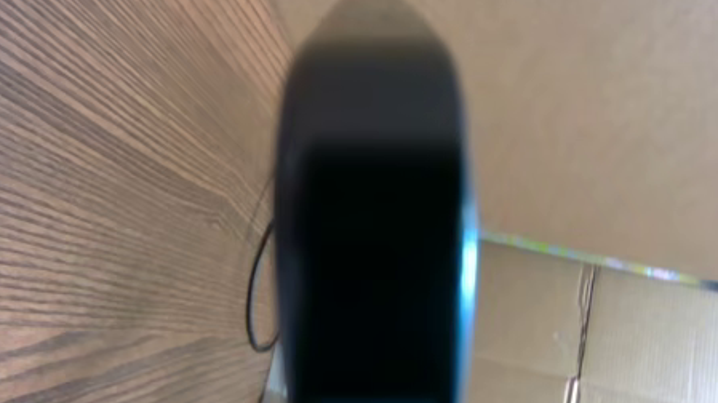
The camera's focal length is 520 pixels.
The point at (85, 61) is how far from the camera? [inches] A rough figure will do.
9 inches
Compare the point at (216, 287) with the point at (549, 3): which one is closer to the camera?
the point at (549, 3)
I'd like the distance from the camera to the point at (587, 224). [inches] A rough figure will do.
30 inches
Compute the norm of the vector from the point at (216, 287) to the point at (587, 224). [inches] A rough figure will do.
23 inches
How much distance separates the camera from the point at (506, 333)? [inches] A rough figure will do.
38 inches
